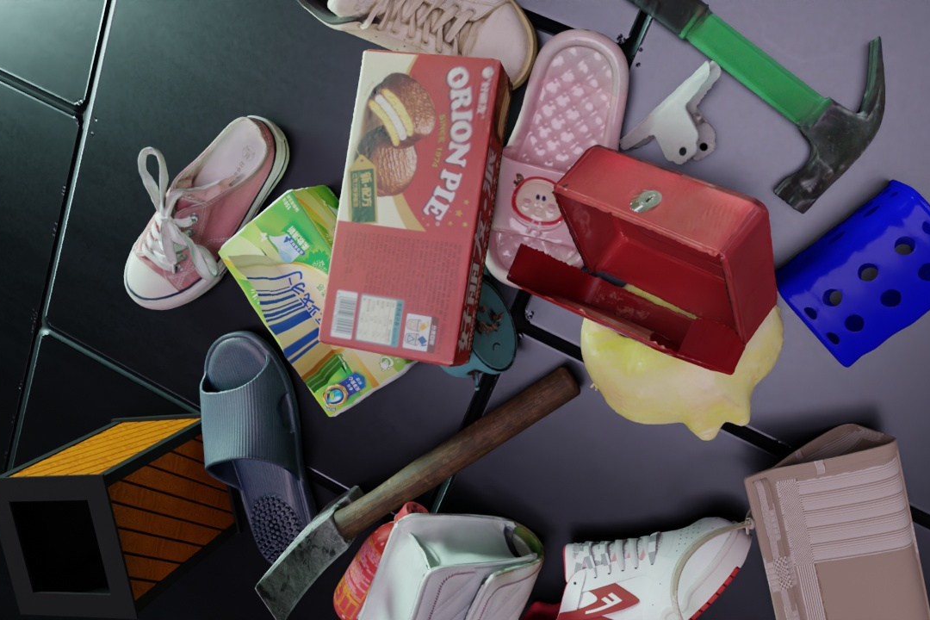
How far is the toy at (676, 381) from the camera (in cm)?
65.9
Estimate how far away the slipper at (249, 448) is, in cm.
80.7
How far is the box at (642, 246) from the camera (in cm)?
59.5
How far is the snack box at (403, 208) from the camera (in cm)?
62.8
